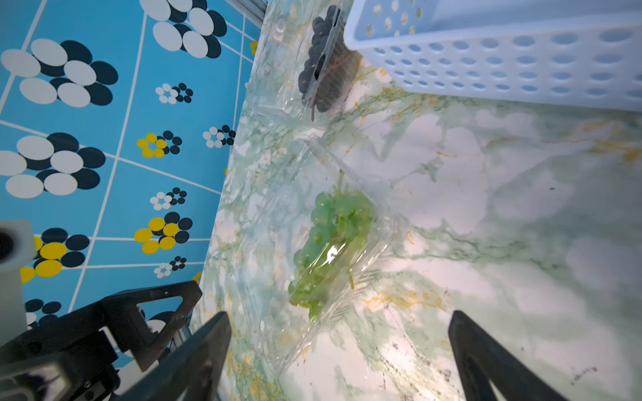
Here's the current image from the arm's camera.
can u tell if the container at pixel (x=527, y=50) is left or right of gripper It's right for the container at pixel (x=527, y=50).
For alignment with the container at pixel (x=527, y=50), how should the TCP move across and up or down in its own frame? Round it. Shift 10 centimetres to the right and 10 centimetres up.
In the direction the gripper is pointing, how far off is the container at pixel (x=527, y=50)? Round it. Estimated 7 centimetres.
